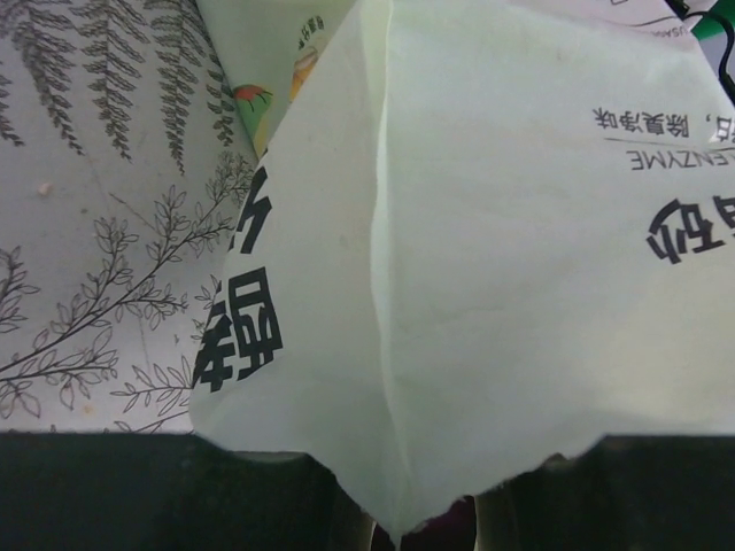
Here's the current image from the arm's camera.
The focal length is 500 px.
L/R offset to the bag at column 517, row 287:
Right by 0.5 inches.
